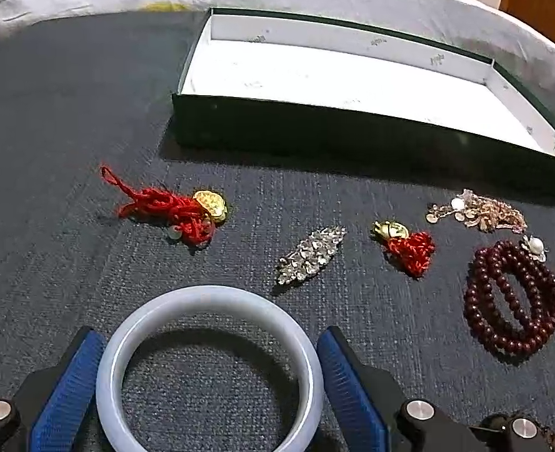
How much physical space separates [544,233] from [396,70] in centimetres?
22.5

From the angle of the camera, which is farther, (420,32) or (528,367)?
(420,32)

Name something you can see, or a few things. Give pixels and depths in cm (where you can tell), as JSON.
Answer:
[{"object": "dark trinket", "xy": [553, 436]}, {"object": "dark red bead bracelet", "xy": [514, 299]}, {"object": "rhinestone brooch", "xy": [311, 255], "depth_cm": 16.5}]

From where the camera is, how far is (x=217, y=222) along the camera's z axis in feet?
0.588

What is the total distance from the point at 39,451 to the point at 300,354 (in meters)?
0.080

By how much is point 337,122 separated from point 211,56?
0.582ft

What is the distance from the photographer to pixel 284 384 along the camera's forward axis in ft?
0.424

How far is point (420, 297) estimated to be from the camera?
0.166 m

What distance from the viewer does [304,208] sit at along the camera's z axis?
0.639 feet

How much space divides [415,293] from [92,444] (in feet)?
0.473

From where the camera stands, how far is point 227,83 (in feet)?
0.932

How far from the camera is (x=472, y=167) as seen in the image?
0.750 ft

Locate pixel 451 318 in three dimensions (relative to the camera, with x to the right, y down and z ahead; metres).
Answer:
(0.080, 0.040, 0.160)

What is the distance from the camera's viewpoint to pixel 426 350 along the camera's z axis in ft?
0.482

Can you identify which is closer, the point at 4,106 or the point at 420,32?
the point at 4,106

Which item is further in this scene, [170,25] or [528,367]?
[170,25]

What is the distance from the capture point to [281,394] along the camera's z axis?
0.126 metres

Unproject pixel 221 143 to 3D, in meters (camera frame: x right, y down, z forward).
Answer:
(-0.031, -0.047, 0.214)
